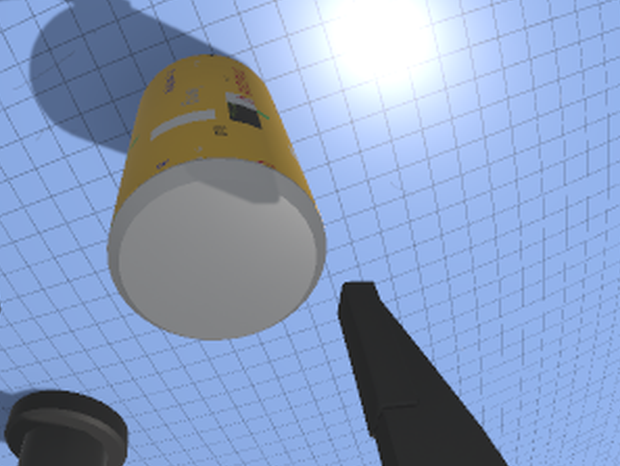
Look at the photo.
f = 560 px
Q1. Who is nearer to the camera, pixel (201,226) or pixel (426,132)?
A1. Pixel (201,226), I think.

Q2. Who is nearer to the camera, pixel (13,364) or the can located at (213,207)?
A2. The can located at (213,207), I think.

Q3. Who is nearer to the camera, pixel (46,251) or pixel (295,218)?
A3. Pixel (295,218), I think.

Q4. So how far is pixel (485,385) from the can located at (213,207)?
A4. Around 341 mm, point to point.

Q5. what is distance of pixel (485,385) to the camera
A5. About 419 mm from the camera.

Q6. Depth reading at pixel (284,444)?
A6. Pixel (284,444) sits about 411 mm away.

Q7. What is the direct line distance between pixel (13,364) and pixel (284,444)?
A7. About 208 mm, straight-line.

